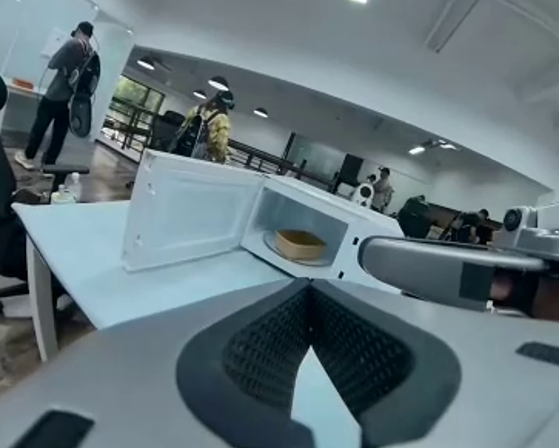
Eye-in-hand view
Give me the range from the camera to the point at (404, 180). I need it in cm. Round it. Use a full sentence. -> The distance from the camera to the point at (404, 180) is 430 cm.
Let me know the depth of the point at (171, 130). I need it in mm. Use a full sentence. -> Looking through the camera, the point at (171, 130) is about 2590 mm away.
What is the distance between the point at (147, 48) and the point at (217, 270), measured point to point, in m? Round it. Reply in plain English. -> Straight-line distance, the point at (147, 48) to the point at (217, 270): 5.10 m.
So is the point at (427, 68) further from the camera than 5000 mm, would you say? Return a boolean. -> false
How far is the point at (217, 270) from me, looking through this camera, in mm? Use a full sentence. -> The estimated depth of the point at (217, 270) from the camera is 616 mm.
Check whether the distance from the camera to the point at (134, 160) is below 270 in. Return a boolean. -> true
